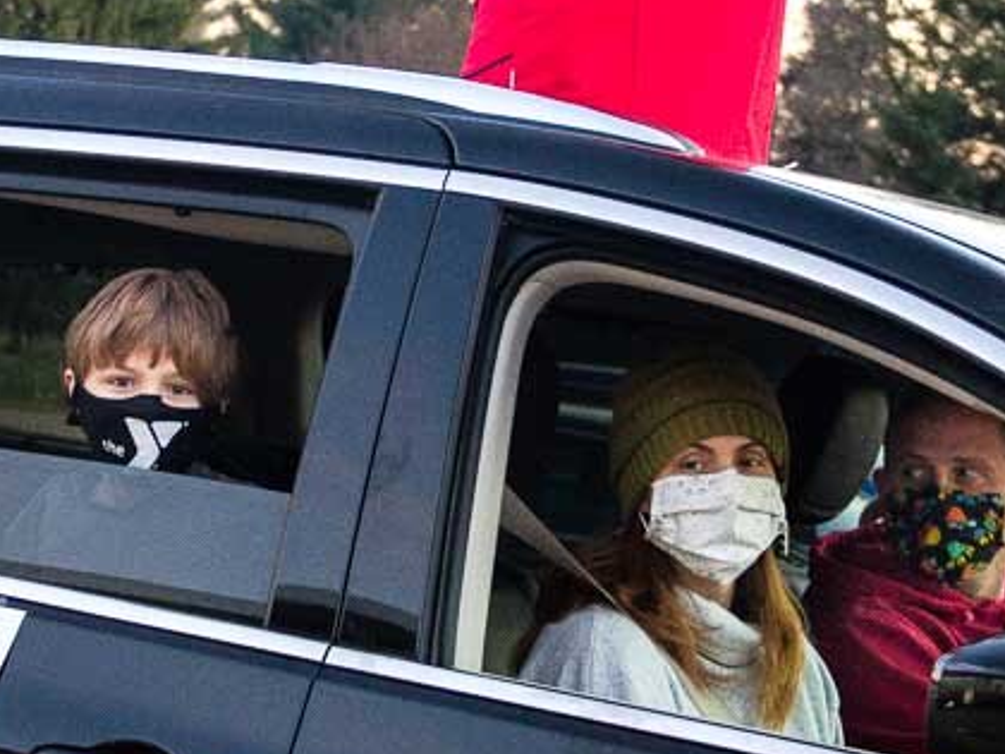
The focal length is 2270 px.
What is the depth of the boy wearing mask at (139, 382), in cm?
314.5
